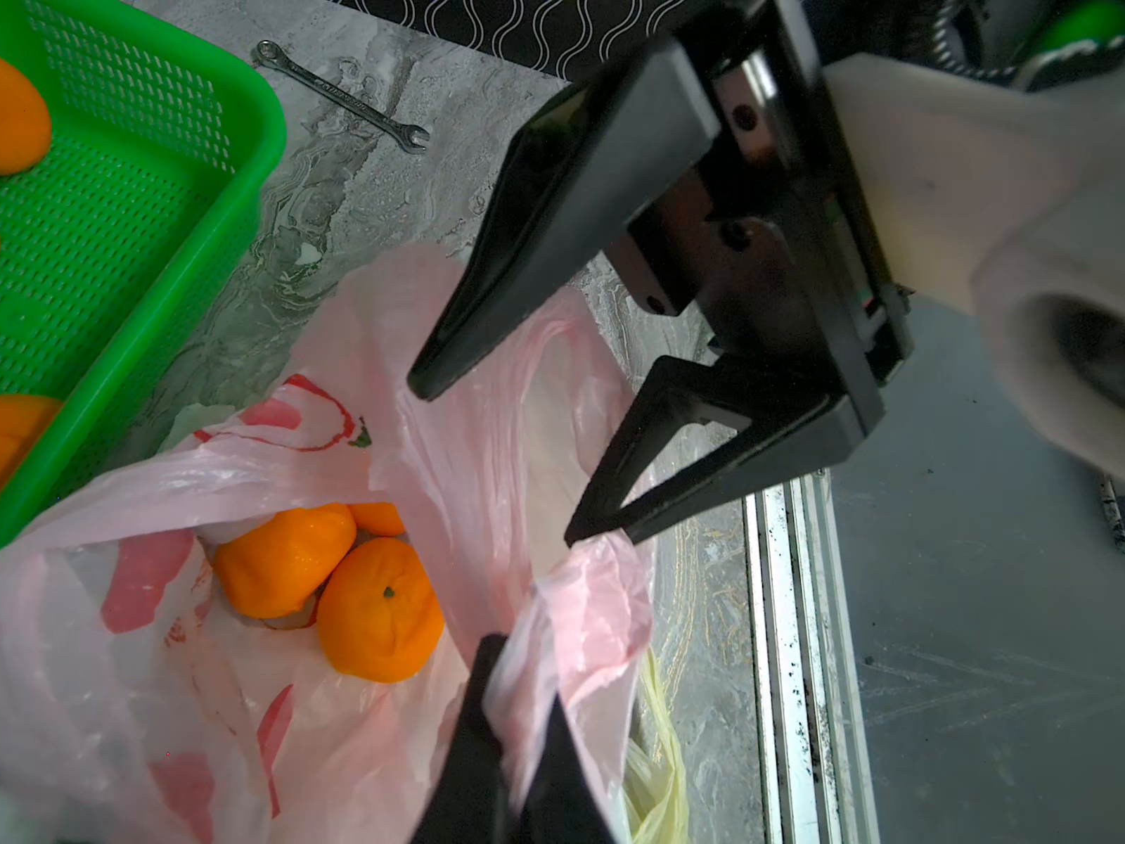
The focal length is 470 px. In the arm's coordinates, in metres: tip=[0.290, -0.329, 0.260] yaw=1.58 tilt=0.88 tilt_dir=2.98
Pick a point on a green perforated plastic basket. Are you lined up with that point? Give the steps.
Green perforated plastic basket: pixel (129, 221)
Going straight down, the gripper lands at: (448, 625)
Offset right in the image ≈ -0.259 m
Offset up in the image ≈ 0.266 m
Image right, in the arm's axes = (cos(yaw), sin(yaw)) = (cos(1.58), sin(1.58)) = (-0.009, 1.000)
Image up, in the arm's axes = (-sin(yaw), cos(yaw)) = (-1.000, -0.009)
Move = offset right × image right + offset up × image up = -0.259 × (-0.009, 1.000) + 0.266 × (-1.000, -0.009) = (-0.264, -0.261) m
New position = tip + move = (0.290, -0.329) + (-0.264, -0.261) = (0.026, -0.590) m
Distance to move = √((-0.264)² + (-0.261)²) = 0.371 m
Lined up (within 0.02 m)? 0.371 ≥ 0.02, so no
